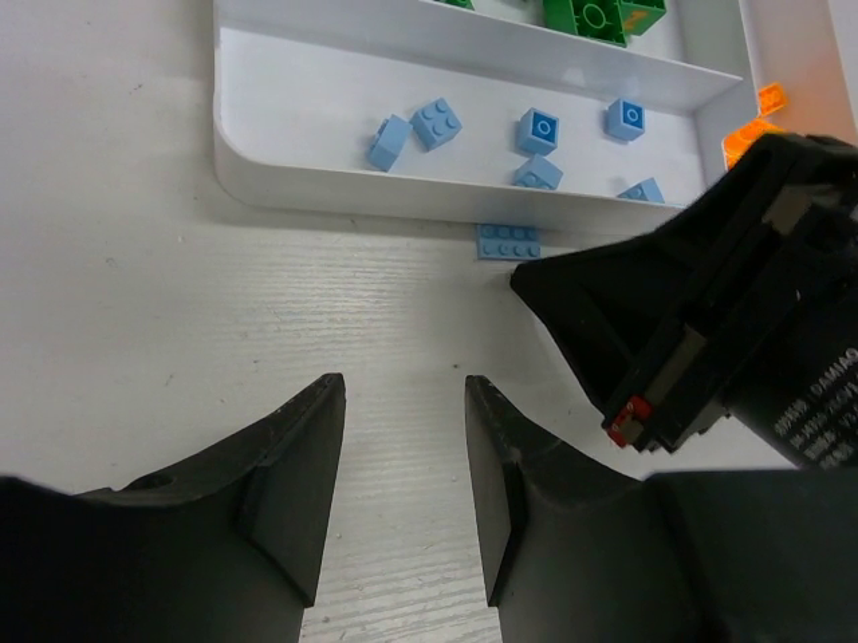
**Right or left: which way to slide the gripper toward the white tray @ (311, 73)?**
Left.

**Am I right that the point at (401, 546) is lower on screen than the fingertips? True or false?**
True.

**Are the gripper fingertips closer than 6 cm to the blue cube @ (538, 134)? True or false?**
False.

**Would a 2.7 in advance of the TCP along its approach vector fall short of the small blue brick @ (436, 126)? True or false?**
True.

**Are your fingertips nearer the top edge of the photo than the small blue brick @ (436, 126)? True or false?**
False.

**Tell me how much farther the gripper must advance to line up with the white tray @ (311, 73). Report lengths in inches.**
5.4 in.

